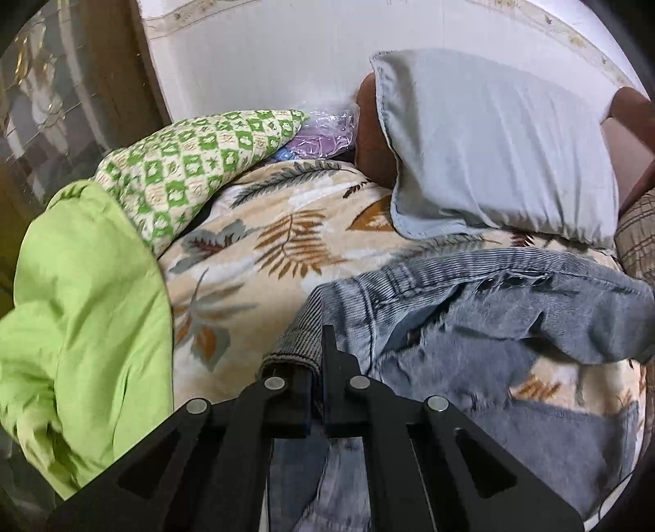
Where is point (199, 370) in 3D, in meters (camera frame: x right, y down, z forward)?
(-0.144, 0.128, 0.270)

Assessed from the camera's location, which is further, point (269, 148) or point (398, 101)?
point (269, 148)

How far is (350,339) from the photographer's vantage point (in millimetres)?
133

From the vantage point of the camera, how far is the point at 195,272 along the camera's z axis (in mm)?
341

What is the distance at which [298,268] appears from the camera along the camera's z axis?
14.28 inches

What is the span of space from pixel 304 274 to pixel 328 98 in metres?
0.59

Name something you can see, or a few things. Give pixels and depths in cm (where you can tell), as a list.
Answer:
- grey denim pants (471,328)
- leaf-patterned blanket (262,246): 37.0 cm
- lime-green quilt (82,311)
- green checked cushion (189,163): 36.7 cm

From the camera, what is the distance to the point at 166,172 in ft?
1.14

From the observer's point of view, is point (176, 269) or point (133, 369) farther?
point (176, 269)

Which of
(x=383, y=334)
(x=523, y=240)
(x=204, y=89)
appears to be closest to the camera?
(x=383, y=334)

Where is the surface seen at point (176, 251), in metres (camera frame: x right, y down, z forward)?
(-0.245, -0.028, 0.394)

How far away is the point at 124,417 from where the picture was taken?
0.19m

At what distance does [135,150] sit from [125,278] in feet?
0.86

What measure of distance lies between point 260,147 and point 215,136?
0.319 ft

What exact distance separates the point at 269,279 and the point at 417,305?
24.8 centimetres

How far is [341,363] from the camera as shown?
81mm

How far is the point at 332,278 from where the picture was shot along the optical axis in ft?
1.14

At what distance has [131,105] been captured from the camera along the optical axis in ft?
1.67
